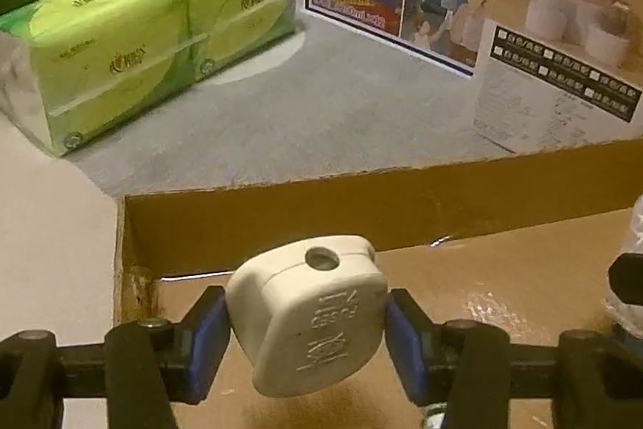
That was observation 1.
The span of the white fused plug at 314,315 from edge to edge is 4.2 centimeters.
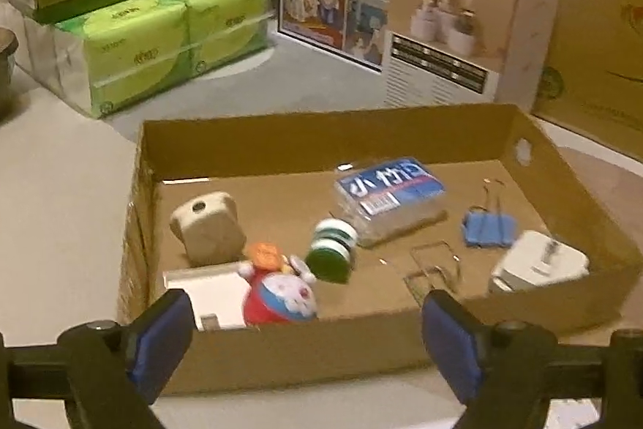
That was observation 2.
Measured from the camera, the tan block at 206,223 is 35.2 centimeters away.
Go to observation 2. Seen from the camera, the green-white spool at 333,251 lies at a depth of 35.9 centimeters.
